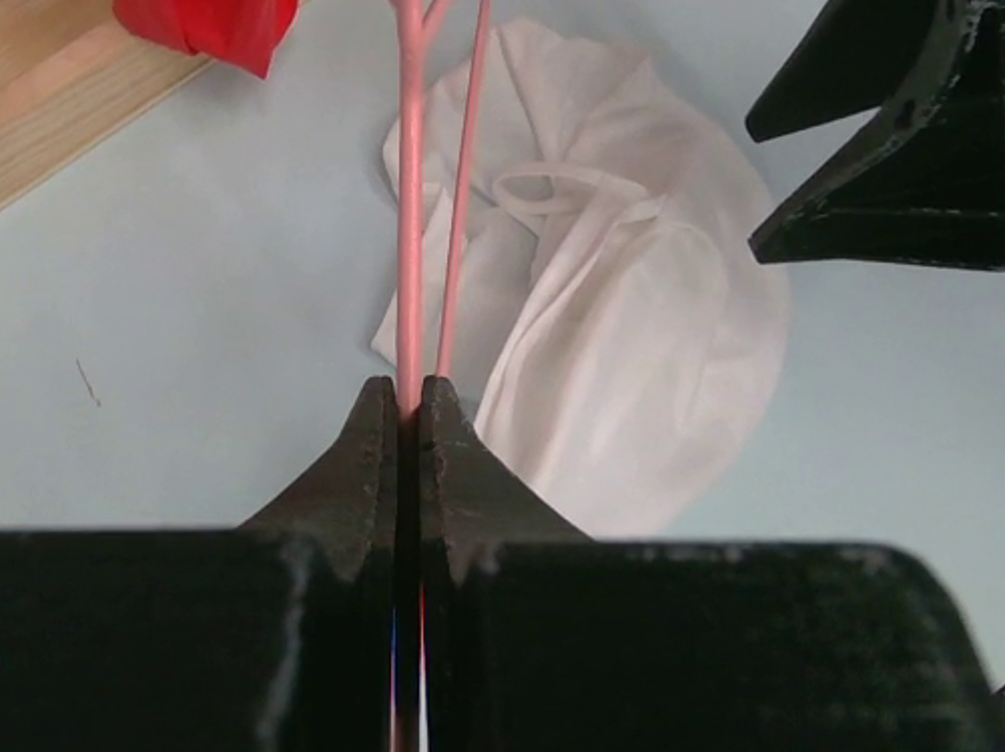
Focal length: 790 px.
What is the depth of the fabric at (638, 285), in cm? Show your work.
Actual size ≈ 16.4 cm
Edges: (462, 267), (789, 302)
Size in the image = √((789 - 462)² + (302 - 267)²) = 329 px
Distance from the camera = focal length · actual size / size in the image = 790 · 16.4 / 329 = 39.4 cm
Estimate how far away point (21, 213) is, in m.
0.38
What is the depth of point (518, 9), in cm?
44.1
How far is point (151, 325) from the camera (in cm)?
36.8
